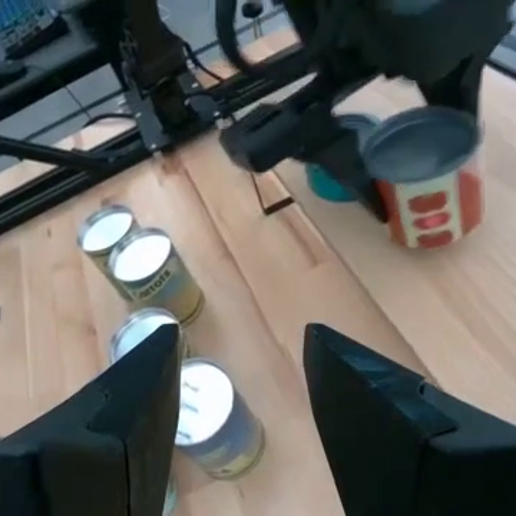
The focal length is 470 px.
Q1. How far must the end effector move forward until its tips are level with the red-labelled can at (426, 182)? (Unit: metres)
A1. Still 0.153 m.

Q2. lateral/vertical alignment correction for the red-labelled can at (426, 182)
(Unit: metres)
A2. Just 0.109 m to the right and 0.008 m up.

